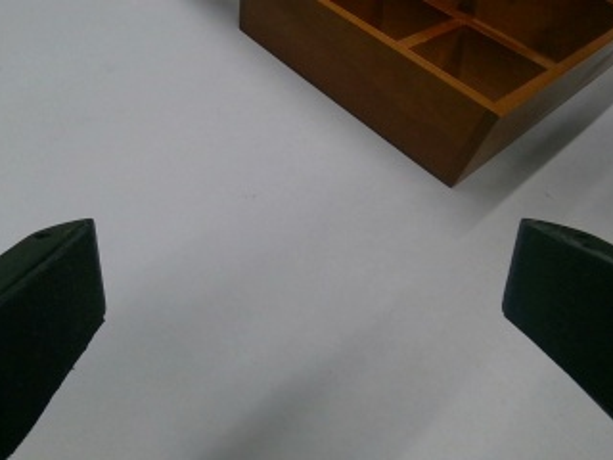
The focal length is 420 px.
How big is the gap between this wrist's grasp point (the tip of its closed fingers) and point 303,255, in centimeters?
8.2

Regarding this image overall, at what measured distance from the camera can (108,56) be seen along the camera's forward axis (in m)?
0.26

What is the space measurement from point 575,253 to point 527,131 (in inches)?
9.38

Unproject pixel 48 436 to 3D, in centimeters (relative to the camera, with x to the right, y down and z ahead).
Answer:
(-8.6, 6.9, 13.1)

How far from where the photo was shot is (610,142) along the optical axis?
0.961ft

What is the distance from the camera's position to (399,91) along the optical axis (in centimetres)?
23.3

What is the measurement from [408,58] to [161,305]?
17.2 centimetres

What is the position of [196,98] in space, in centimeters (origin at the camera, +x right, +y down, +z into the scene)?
(-6.8, -8.0, 24.9)

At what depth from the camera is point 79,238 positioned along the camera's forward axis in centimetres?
7.8

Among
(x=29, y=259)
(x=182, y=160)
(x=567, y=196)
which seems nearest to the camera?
(x=29, y=259)

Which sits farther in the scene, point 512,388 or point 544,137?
point 544,137

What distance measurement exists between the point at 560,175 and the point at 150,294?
0.806ft

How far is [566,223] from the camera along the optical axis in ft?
0.78

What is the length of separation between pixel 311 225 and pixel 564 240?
132mm

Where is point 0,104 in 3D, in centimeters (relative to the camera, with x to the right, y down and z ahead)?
(-17.1, -7.0, 21.9)

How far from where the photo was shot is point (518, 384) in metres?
0.17

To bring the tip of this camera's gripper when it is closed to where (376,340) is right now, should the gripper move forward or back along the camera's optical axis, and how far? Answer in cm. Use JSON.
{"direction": "forward", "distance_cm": 6.3}

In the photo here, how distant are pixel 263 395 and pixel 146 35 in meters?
0.26

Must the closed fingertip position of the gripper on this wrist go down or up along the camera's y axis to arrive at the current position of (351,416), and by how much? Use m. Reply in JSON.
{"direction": "down", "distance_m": 0.067}

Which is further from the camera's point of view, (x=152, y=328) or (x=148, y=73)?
(x=148, y=73)

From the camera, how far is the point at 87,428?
13.5 centimetres

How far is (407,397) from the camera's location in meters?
0.16

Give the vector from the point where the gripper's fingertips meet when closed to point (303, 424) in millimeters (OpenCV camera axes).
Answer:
(-3, 68, 38)

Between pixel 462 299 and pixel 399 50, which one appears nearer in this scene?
pixel 462 299

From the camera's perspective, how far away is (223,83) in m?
0.26

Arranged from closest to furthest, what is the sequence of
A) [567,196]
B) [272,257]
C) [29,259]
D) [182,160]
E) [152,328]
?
1. [29,259]
2. [152,328]
3. [272,257]
4. [182,160]
5. [567,196]

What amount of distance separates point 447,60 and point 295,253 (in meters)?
0.17
